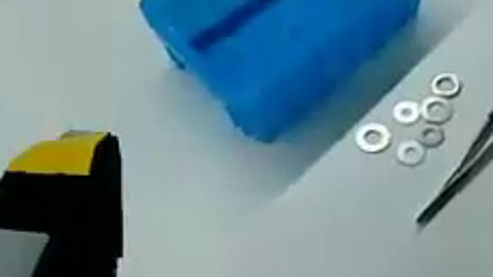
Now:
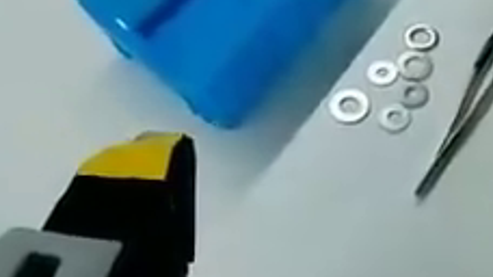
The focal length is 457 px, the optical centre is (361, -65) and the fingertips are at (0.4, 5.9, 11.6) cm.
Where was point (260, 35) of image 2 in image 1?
[305, 64]
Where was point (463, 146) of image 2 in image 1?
[467, 184]
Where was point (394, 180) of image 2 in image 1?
[401, 208]
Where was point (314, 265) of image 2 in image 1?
[320, 270]
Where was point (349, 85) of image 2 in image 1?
[375, 119]
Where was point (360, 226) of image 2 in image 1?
[366, 242]
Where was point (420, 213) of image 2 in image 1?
[421, 238]
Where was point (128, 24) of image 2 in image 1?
[184, 38]
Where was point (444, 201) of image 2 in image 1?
[443, 230]
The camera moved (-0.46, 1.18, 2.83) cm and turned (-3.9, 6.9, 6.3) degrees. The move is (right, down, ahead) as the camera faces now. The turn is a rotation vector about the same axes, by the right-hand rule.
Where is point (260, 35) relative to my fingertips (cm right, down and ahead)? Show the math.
In image 1: (305, 64)
Lens distortion: too large to triangulate
Depth by eye ≈ 20.9 cm
Right of the camera ≈ -4.8 cm
Down from the camera ≈ 4.7 cm
Offset = (right, down, depth) − fingertips = (-4.8, 4.7, 20.9) − (0.4, 5.9, 11.6) = (-5.2, -1.2, 9.3) cm
If I closed now, would that point be between the fingertips? no
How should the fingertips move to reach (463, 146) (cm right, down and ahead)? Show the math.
In image 1: (467, 184)
Lens distortion: too large to triangulate
Depth by eye ≈ 19.8 cm
Right of the camera ≈ 4.9 cm
Down from the camera ≈ 10.0 cm
Offset = (right, down, depth) − fingertips = (4.9, 10.0, 19.8) − (0.4, 5.9, 11.6) = (4.5, 4.1, 8.2) cm
If I closed now, would that point be between the fingertips? no
